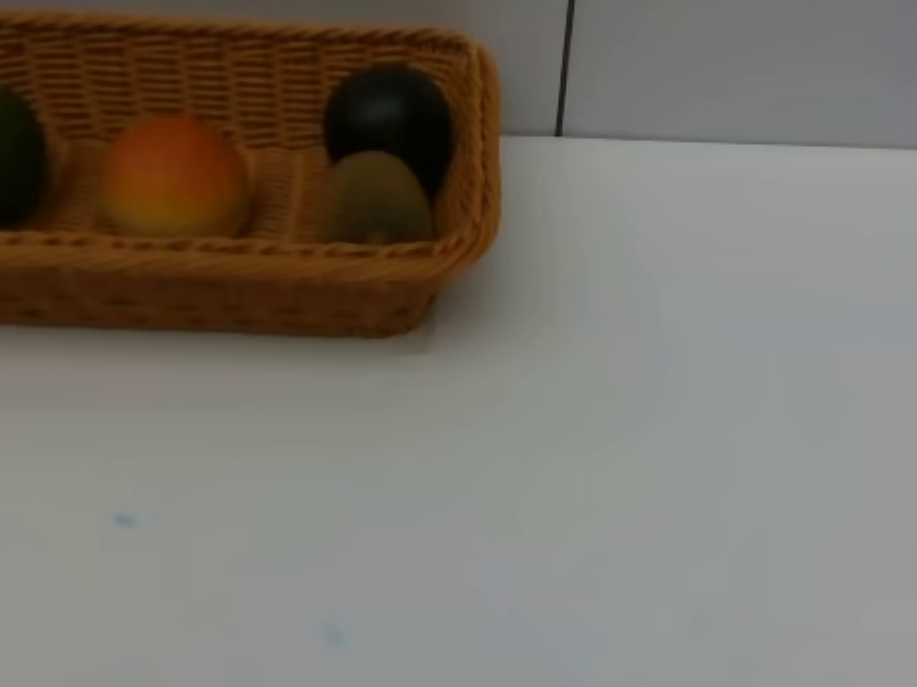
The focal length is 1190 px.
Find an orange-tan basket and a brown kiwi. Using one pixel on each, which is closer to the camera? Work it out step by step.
Orange-tan basket: at (94, 72), depth: about 56.1 cm
Brown kiwi: at (375, 202), depth: about 47.8 cm
Compare the depths: 47.8 < 56.1
Answer: brown kiwi
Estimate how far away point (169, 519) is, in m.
0.44
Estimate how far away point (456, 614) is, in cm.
41.6
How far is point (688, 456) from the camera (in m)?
0.47
